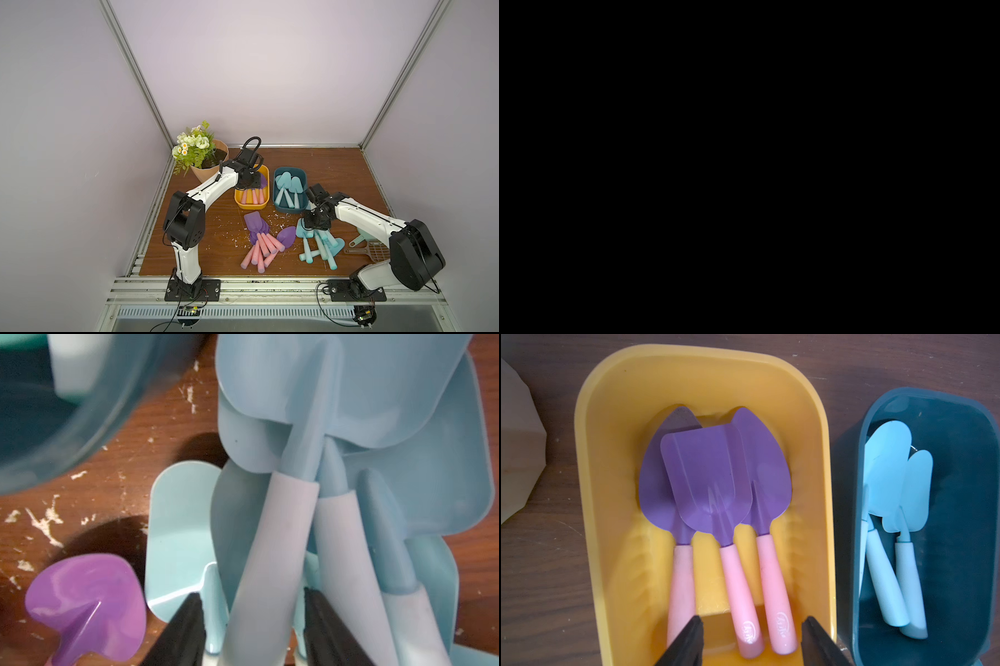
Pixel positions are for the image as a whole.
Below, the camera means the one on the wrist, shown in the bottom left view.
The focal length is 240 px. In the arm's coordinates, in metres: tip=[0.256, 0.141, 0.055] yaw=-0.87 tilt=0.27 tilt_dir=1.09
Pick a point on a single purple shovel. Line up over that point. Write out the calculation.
Single purple shovel: pixel (87, 599)
Spot straight below the gripper: (254, 554)
Gap right in the image: about -0.105 m
Gap up in the image: about -0.039 m
Image right, in the arm's axes = (cos(yaw), sin(yaw)) = (cos(-0.87), sin(-0.87)) = (0.645, -0.764)
Image up, in the arm's axes = (-sin(yaw), cos(yaw)) = (0.764, 0.645)
Move = gap right * image right + gap up * image up = -0.105 * (0.645, -0.764) + (-0.039) * (0.764, 0.645) = (-0.098, 0.055) m
New position = tip + move = (0.256, 0.141) + (-0.098, 0.055) = (0.158, 0.196) m
Length of the move = sqrt((-0.098)^2 + 0.055^2) = 0.112 m
Lined up before moving (within 0.02 m)? 0.112 >= 0.02, so no
